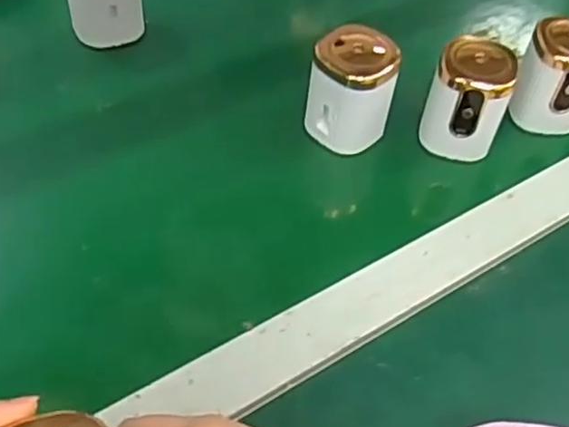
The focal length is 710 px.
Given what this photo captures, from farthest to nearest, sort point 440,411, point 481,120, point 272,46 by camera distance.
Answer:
point 272,46, point 481,120, point 440,411

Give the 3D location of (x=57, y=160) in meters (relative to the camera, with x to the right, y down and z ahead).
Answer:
(-0.173, -0.040, 0.546)

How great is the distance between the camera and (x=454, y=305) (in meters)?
0.44

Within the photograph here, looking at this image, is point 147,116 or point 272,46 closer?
point 147,116

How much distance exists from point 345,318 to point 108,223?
22.2cm

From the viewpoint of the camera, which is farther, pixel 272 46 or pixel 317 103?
pixel 272 46

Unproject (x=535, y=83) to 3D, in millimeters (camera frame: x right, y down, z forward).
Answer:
(188, -97, 527)

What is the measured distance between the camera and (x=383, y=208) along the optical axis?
1.902 feet

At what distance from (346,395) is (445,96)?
0.22m

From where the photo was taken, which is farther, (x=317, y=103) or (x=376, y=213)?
(x=376, y=213)

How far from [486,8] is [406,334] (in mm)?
378

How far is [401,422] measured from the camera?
0.39 m

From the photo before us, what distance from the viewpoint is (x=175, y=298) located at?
0.57 m

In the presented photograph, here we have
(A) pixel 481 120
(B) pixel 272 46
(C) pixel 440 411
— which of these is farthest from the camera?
(B) pixel 272 46

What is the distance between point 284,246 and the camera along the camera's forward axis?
589mm

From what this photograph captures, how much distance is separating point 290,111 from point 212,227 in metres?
0.12

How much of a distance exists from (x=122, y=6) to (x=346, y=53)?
0.19 m

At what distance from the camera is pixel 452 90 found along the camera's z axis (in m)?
0.49

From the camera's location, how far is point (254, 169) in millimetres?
590

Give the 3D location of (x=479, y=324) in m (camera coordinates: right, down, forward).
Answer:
(0.122, 0.069, 0.436)

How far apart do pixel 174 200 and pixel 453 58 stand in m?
0.24

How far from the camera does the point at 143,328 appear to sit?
551 millimetres

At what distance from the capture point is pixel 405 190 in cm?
57.1
